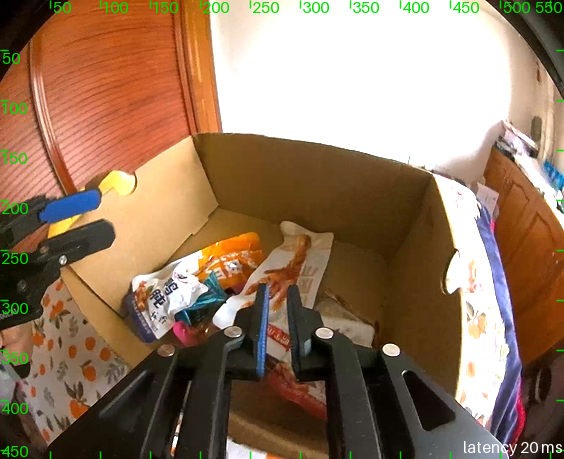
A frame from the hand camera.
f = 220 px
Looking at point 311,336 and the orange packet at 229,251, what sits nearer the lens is point 311,336.
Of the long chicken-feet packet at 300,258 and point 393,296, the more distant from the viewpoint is the long chicken-feet packet at 300,258.
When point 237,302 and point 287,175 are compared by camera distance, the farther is point 287,175.
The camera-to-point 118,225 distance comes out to 7.4 in.
